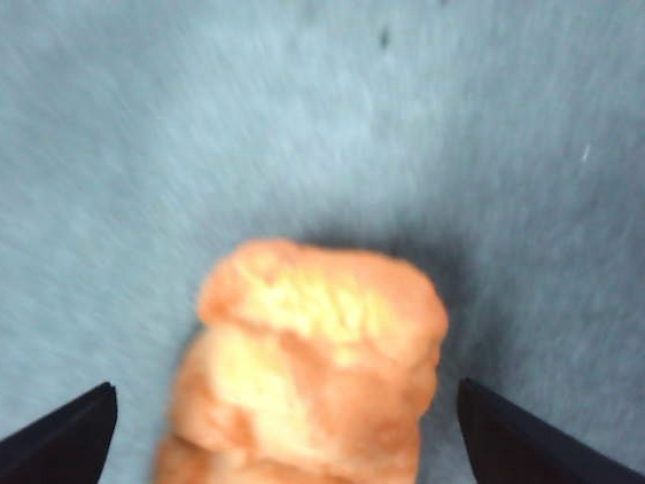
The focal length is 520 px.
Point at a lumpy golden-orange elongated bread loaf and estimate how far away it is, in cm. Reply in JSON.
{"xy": [307, 401], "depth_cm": 10.4}
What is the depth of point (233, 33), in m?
0.16
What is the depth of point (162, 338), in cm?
14.8
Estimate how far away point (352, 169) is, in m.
0.15
